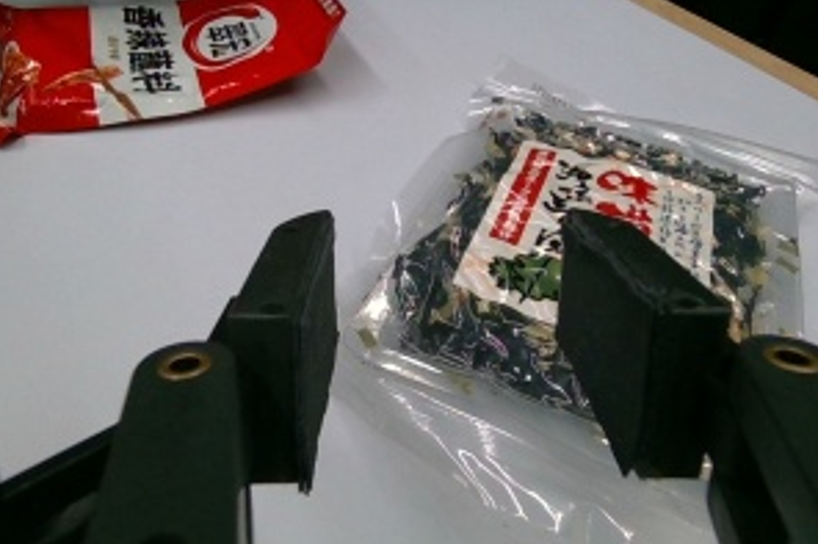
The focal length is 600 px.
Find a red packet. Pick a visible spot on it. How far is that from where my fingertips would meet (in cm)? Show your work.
Where the fingertips would meet: pixel (444, 250), depth ≈ 11.2 cm
Red packet: pixel (103, 64), depth ≈ 36.8 cm
Forward = object depth - fingertip depth = 36.8 - 11.2 = 25.6 cm
Right of the fingertips ≈ -18.9 cm
Down from the fingertips ≈ -9.9 cm
Distance = sqrt(forward^2 + right^2 + down^2) = sqrt(25.6^2 + (-18.9)^2 + (-9.9)^2) = 33.3 cm
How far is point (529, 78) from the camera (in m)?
0.40
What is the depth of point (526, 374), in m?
0.22
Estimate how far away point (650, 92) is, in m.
0.40
